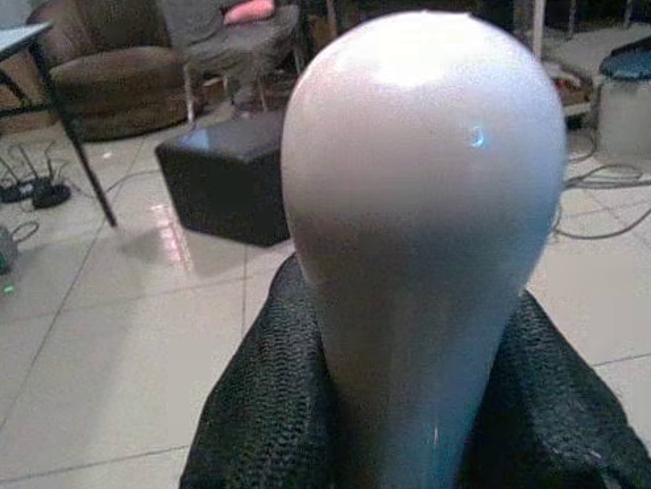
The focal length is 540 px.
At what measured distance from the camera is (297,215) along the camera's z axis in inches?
2.38

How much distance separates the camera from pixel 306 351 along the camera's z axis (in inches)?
2.56

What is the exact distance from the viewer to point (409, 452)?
0.211 ft

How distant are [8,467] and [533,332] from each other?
4.048 ft

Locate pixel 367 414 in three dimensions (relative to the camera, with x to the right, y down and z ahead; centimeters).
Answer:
(0.5, 2.1, 6.6)

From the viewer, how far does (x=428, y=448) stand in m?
0.063

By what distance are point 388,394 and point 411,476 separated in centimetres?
1.1

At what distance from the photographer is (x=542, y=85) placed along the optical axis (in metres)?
0.064

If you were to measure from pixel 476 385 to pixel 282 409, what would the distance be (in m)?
0.022

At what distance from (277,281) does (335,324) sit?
36 millimetres

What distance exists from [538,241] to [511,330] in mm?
15

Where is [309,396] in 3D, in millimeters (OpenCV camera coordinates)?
(-2, 18, 62)

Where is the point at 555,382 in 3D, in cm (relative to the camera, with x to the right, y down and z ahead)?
(2.8, 1.7, 6.5)

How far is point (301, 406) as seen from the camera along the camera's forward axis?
6.1 cm

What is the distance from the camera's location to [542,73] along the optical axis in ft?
0.221

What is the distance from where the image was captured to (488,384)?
6.4 centimetres

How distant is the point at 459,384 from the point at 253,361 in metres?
0.025

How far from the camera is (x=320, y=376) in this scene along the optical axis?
6.6 cm
